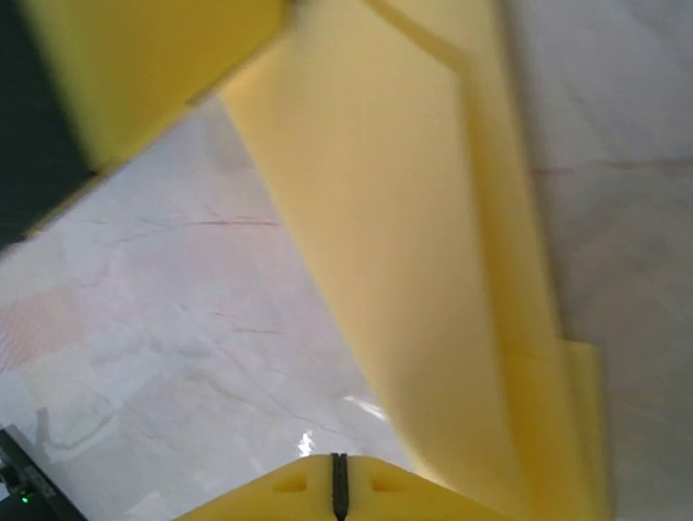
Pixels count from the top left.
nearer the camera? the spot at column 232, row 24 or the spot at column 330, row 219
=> The spot at column 232, row 24
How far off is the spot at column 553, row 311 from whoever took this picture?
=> ~8.0 cm
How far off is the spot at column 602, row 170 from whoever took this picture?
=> ~6.9 cm
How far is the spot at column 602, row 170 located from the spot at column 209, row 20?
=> ~5.3 cm
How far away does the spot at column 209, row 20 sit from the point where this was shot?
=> ~7.0 cm
